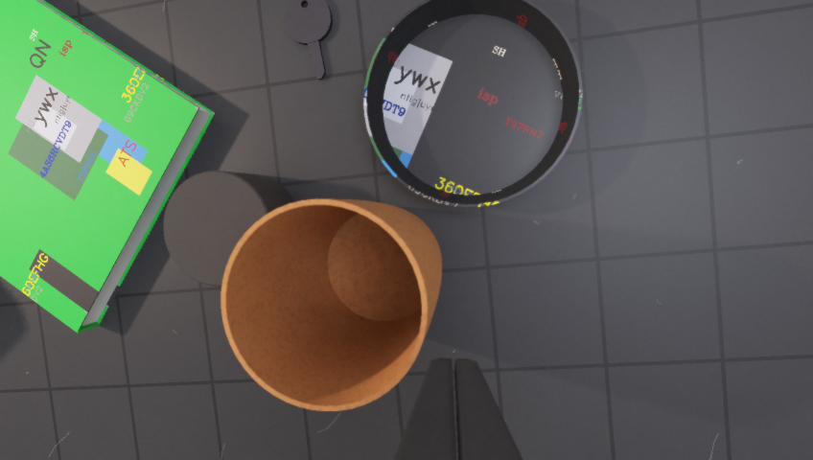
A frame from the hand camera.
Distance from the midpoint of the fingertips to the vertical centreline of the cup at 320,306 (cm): 4.7
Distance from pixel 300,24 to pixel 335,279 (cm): 14.0
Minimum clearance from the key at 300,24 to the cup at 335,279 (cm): 7.4
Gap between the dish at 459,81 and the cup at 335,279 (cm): 1.0
